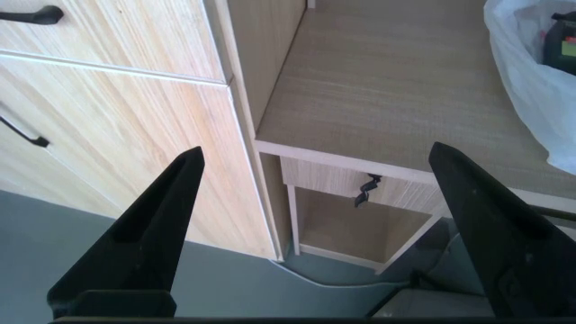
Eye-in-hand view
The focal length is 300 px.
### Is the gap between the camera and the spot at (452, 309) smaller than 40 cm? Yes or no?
no

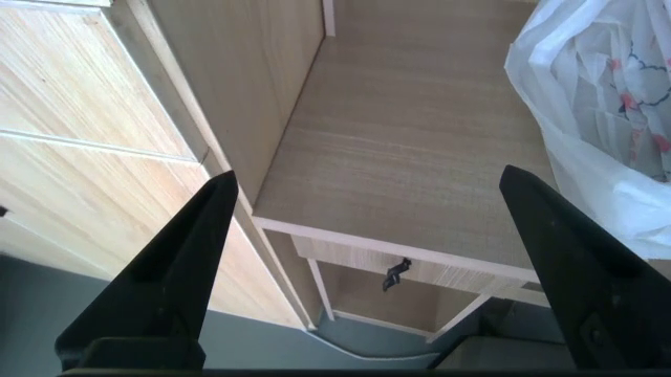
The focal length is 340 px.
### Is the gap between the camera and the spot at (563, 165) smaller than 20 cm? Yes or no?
no

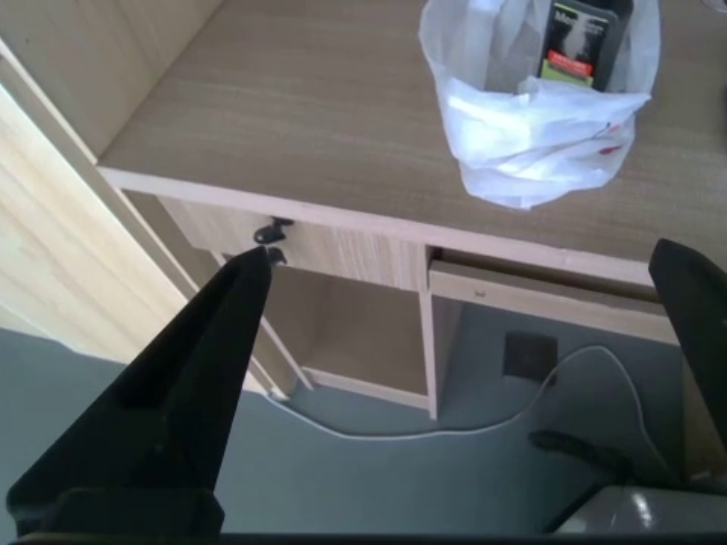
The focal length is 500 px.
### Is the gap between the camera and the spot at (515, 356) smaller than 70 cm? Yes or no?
no

